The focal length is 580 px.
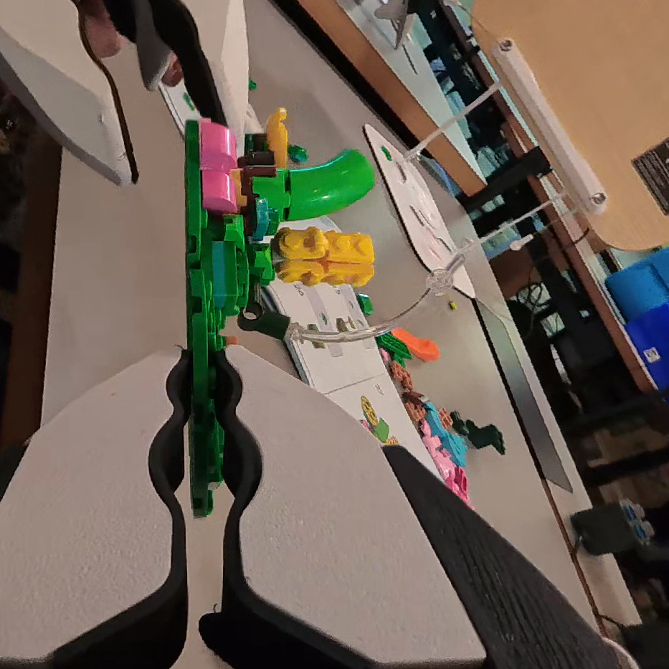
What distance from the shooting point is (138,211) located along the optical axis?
0.293 m

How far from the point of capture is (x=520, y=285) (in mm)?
3244

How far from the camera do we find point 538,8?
0.709 metres

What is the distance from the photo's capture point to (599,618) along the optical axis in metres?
0.602

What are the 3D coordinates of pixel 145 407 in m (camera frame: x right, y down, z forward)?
(-0.035, 0.013, 0.098)

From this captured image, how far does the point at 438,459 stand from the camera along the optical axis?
17.77 inches

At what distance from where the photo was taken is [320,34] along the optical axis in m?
0.809

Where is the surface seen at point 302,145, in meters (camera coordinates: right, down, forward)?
(-0.040, -0.169, 0.555)

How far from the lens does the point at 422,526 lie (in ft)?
0.271

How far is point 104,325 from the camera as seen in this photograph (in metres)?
0.231

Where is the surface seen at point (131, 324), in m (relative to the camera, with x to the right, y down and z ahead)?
(-0.094, -0.004, 0.246)

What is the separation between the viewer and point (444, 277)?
1.820 ft
